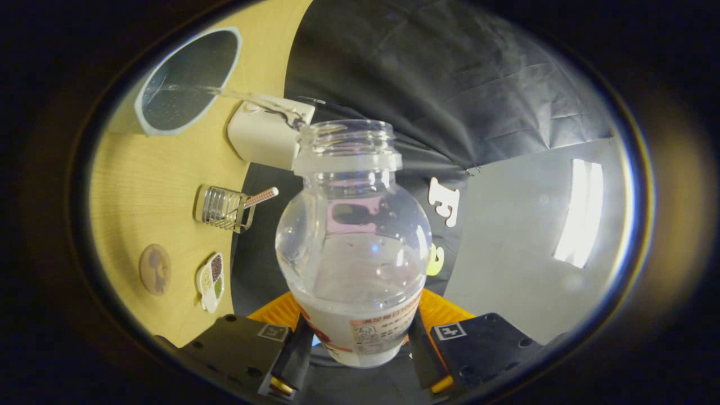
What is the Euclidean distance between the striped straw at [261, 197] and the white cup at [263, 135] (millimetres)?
135
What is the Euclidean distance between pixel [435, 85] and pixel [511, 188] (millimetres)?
1083
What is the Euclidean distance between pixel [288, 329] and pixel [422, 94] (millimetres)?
871
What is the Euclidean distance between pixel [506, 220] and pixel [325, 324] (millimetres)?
1507
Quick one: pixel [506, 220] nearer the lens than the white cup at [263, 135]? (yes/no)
No
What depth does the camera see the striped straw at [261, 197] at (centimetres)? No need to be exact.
23
